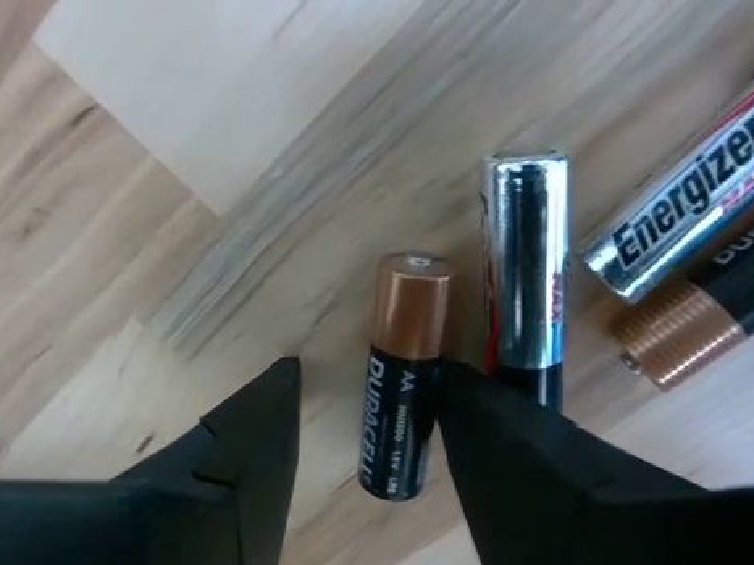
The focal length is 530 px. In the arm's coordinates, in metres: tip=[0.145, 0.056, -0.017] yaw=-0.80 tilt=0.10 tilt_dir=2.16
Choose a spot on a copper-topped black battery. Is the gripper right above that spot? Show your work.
Copper-topped black battery: at (394, 364)
Going straight down, the gripper lands at: (374, 388)
Offset right in the image ≈ 0.003 m
Offset up in the image ≈ 0.013 m
Image right, in the arm's axes = (cos(yaw), sin(yaw)) = (cos(-0.80), sin(-0.80)) = (0.697, -0.717)
Image up, in the arm's axes = (-sin(yaw), cos(yaw)) = (0.717, 0.697)
Move = offset right × image right + offset up × image up = 0.003 × (0.697, -0.717) + 0.013 × (0.717, 0.697) = (0.011, 0.007) m
Target = tip + move = (0.145, 0.056) + (0.011, 0.007) = (0.156, 0.063) m
Length of the move = √(0.011² + 0.007²) = 0.013 m
Lined up (within 0.02 m)? 0.013 < 0.02, so yes
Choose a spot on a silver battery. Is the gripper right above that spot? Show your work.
Silver battery: at (527, 242)
Going straight down, the gripper lands at: (374, 388)
Offset right in the image ≈ 0.022 m
Offset up in the image ≈ 0.036 m
Image right, in the arm's axes = (cos(yaw), sin(yaw)) = (cos(-0.80), sin(-0.80)) = (0.697, -0.717)
Image up, in the arm's axes = (-sin(yaw), cos(yaw)) = (0.717, 0.697)
Move = offset right × image right + offset up × image up = 0.022 × (0.697, -0.717) + 0.036 × (0.717, 0.697) = (0.041, 0.009) m
Target = tip + move = (0.145, 0.056) + (0.041, 0.009) = (0.186, 0.065) m
Length of the move = √(0.041² + 0.009²) = 0.042 m
Lined up (within 0.02 m)? 0.042 ≥ 0.02, so no
